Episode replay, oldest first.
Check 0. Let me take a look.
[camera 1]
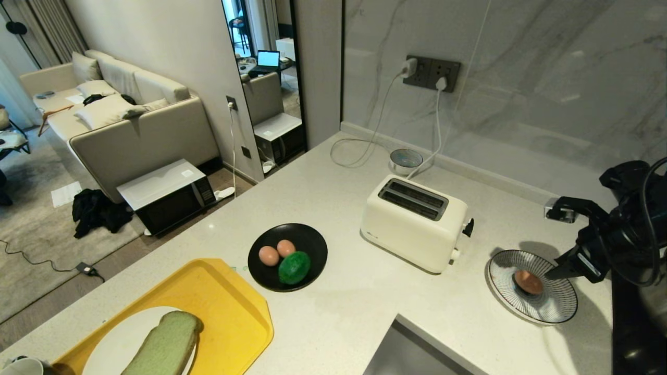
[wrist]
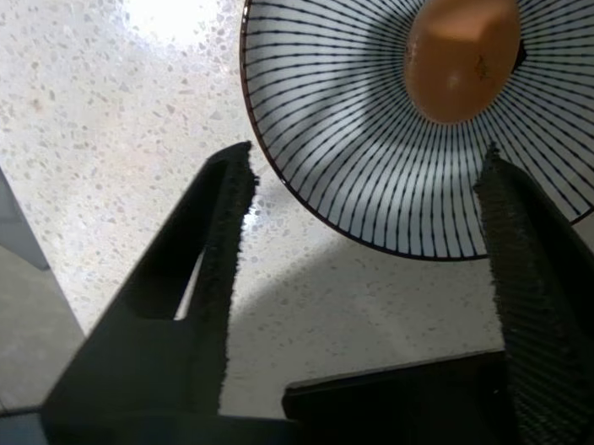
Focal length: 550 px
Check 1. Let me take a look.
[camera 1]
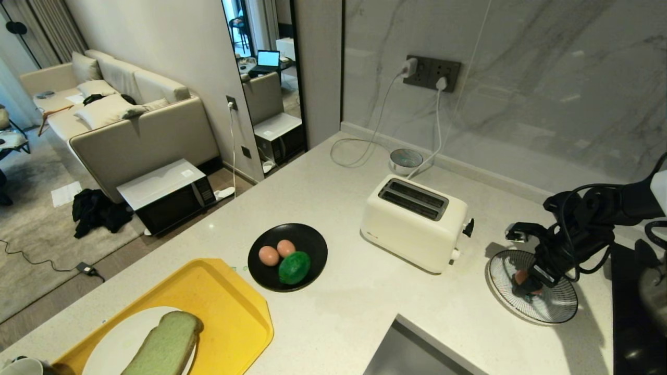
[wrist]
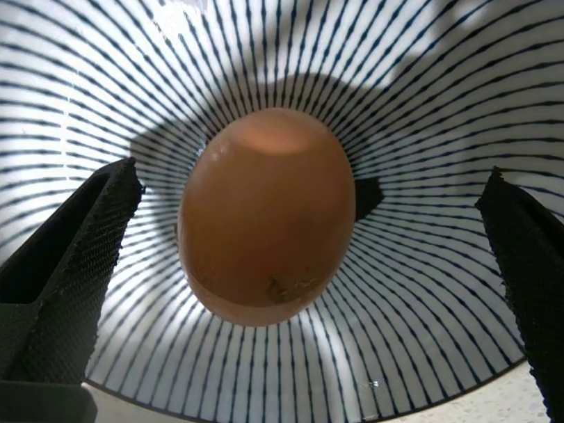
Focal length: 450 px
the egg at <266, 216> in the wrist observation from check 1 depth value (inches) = 4
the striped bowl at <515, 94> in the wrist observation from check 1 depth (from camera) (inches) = 5
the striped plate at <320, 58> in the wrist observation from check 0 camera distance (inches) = 10
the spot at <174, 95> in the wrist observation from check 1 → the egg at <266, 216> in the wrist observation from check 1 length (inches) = 2
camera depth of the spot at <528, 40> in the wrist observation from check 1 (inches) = 4
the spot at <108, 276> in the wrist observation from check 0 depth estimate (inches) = 12
